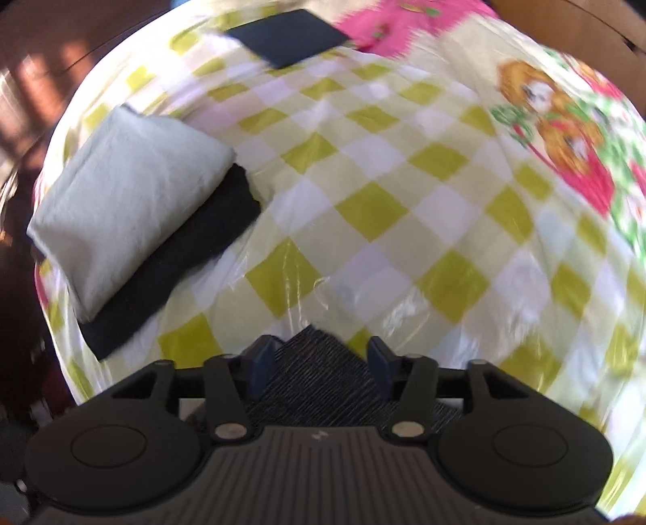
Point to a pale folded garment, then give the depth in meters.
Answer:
(124,198), 0.254 meters

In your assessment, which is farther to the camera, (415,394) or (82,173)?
(82,173)

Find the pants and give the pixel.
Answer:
[318, 359]

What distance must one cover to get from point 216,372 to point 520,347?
246mm

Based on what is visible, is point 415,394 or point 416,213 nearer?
point 415,394

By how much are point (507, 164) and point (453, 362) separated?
0.242 metres

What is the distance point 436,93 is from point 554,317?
34.8 cm

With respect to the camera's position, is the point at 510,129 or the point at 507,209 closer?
the point at 507,209

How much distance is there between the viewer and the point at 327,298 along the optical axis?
0.842ft

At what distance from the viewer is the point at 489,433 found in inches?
2.00

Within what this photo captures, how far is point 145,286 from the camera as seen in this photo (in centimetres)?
24.9

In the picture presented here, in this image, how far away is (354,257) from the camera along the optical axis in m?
0.270

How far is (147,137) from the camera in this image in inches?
10.48

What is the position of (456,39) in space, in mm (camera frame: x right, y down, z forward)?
(340, -578, 517)

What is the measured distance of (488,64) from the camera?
17.71 inches

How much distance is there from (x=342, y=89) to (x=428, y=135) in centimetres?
15.9

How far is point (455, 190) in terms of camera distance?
0.286 meters

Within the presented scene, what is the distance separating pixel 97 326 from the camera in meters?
0.228

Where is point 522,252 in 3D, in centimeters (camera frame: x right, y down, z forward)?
(19.8, -1.9, 24.3)

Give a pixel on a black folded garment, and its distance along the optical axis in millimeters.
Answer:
(177, 263), 261 millimeters
